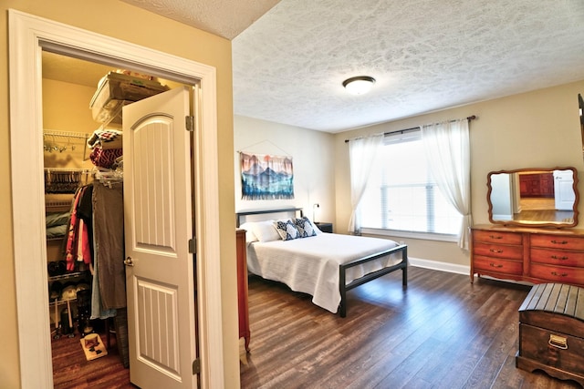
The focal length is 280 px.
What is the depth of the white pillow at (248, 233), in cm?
426.2
